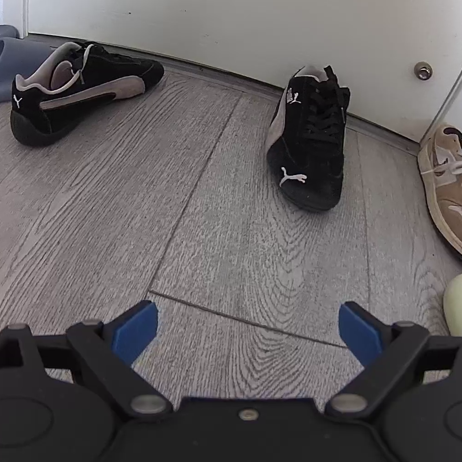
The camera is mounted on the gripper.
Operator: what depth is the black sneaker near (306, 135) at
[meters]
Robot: Maybe 0.371 meters.
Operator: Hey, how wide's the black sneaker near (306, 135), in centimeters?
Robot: About 9.1 centimeters across.
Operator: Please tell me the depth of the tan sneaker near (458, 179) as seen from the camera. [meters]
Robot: The depth is 0.407 meters.
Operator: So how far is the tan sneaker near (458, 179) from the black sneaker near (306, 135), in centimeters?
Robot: I get 23.1 centimeters.
